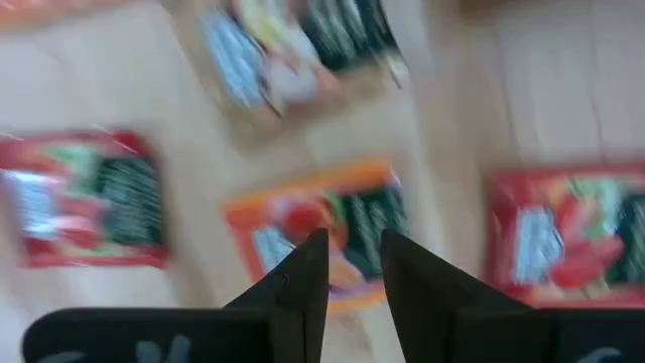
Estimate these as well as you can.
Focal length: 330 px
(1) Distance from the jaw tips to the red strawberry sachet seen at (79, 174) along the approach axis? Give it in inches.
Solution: The red strawberry sachet seen at (79, 174): 1.6 inches.
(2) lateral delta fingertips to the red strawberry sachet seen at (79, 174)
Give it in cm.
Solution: Just about 12.0 centimeters to the left.
